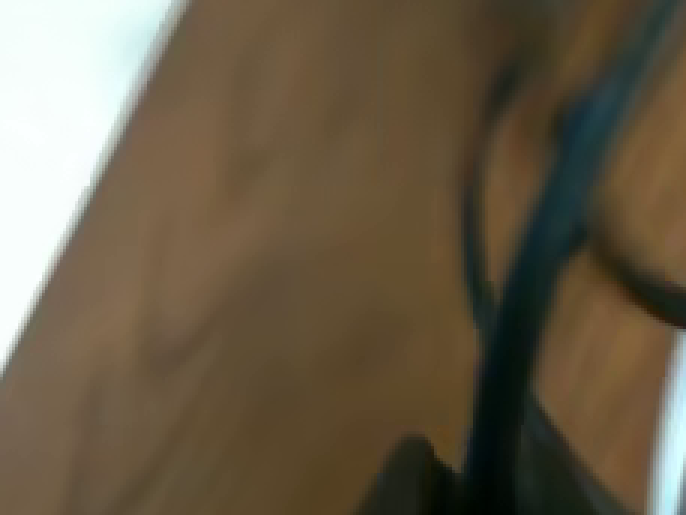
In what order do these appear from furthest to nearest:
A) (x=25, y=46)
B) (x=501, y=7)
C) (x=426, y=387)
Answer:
(x=25, y=46)
(x=501, y=7)
(x=426, y=387)

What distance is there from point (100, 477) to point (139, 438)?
27mm

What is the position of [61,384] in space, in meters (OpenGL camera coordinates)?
(-0.148, -0.066, -0.556)

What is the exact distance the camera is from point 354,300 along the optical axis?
48.1 cm

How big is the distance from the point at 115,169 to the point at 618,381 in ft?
1.095

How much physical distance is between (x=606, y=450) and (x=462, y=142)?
17.1 cm

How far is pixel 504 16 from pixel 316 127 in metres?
0.122

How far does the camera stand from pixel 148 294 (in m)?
0.548

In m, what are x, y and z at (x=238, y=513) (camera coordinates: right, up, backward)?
(-0.046, -0.116, -0.473)

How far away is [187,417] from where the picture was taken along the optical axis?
506 millimetres

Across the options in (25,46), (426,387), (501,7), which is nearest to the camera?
(426,387)

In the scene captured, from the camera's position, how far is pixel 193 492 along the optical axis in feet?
1.606

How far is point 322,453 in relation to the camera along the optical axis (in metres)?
0.462

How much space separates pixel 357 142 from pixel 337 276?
0.075 m

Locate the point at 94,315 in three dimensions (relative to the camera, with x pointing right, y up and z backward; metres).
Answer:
(-0.133, -0.030, -0.562)

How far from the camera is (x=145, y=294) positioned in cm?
54.9

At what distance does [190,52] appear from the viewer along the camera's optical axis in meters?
0.603

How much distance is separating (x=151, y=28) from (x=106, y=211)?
118mm

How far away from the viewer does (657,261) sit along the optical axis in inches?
15.99

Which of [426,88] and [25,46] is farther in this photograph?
[25,46]

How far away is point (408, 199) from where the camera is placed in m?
0.487
